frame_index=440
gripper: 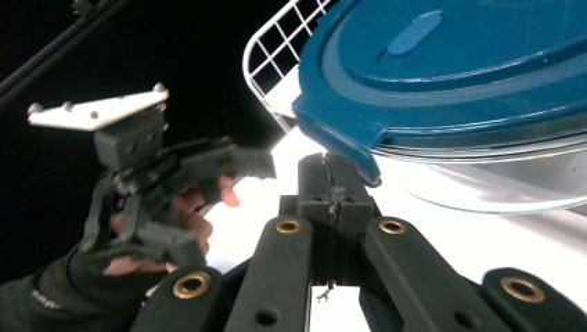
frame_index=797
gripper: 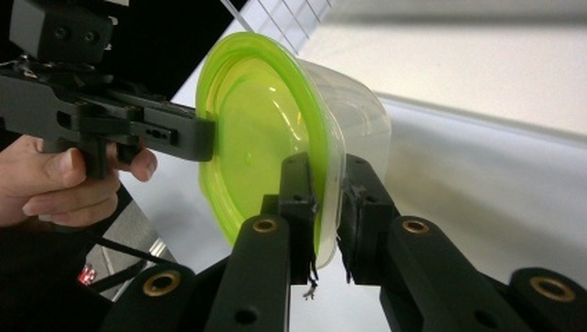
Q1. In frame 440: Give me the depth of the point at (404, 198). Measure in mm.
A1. It's 359 millimeters away.

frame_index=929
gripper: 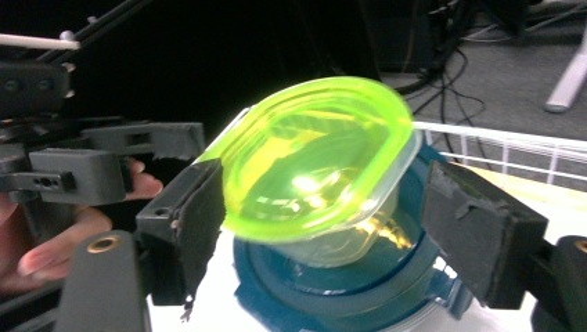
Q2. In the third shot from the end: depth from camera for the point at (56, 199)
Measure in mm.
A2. Somewhere near 1000 millimeters.

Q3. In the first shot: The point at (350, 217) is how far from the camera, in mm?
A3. 76 millimeters, roughly.

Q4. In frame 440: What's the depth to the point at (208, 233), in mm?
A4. Its depth is about 285 millimeters.

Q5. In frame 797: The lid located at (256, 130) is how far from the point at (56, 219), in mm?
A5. Straight line: 175 millimeters.

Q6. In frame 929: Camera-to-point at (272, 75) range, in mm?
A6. I'd say 1474 millimeters.

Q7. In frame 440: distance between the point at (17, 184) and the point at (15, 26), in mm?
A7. My estimate is 465 millimeters.

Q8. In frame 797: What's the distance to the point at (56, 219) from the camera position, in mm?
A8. I'd estimate 213 millimeters.

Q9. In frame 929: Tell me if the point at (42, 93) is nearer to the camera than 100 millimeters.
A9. No

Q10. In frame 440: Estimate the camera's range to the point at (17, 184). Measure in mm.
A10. Roughly 933 millimeters.

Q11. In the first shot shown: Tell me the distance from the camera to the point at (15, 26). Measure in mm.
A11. The depth is 829 millimeters.

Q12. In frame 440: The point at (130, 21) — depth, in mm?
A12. It's 926 millimeters away.

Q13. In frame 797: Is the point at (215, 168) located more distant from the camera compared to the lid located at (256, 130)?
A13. Yes

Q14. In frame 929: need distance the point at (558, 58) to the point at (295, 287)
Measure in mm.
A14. Straight line: 1886 millimeters.

